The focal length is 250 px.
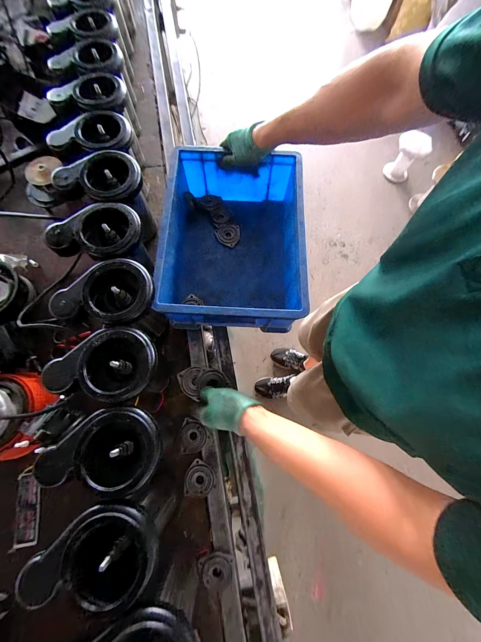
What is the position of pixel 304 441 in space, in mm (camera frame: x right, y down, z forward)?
(96, 181, 372)

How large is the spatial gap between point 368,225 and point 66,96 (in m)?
1.661

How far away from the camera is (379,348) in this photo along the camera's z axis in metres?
0.310

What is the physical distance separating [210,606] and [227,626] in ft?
0.156

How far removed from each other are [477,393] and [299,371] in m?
1.098

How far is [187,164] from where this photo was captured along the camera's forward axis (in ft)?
1.934

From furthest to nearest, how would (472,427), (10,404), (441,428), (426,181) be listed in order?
(426,181), (10,404), (441,428), (472,427)

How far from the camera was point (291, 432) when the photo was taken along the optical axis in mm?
385

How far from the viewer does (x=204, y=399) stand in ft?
1.471

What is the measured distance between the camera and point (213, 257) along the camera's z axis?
0.639 metres

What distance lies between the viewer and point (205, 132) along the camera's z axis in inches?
65.84

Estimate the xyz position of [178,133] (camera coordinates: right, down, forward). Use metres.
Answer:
(-0.371, -1.115, 1.472)

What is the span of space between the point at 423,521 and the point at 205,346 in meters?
0.449

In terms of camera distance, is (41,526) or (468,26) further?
(41,526)

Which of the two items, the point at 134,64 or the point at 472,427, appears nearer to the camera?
the point at 472,427

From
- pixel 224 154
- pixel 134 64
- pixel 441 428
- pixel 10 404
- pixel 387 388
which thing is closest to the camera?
pixel 441 428

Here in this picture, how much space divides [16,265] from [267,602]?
882 millimetres

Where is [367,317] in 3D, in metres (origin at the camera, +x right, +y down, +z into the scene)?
(0.171, -0.005, 0.333)

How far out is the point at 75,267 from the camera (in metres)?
0.618

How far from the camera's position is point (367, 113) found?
0.364 metres

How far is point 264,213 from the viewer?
0.680 m

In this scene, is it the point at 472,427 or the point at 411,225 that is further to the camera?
the point at 411,225

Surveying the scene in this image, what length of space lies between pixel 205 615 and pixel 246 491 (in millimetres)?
201
